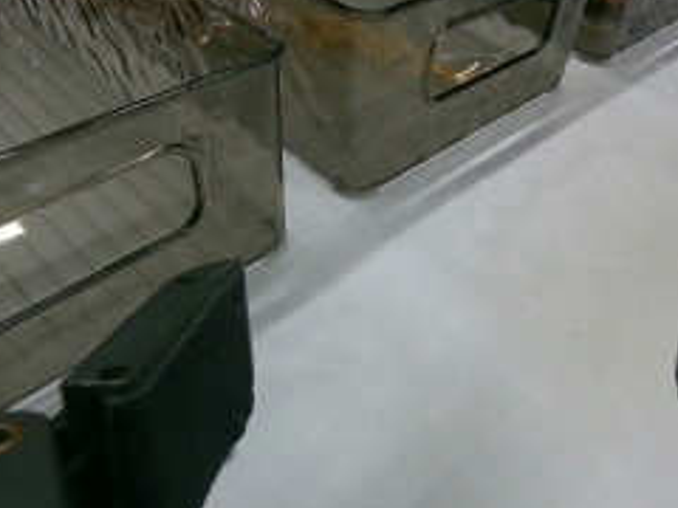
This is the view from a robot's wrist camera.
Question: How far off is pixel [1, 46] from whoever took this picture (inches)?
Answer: 12.3 inches

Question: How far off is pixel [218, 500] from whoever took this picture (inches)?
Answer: 6.4 inches

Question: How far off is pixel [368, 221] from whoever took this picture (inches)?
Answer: 9.3 inches

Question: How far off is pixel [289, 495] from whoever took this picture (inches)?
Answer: 6.5 inches

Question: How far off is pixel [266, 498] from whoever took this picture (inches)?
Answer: 6.4 inches

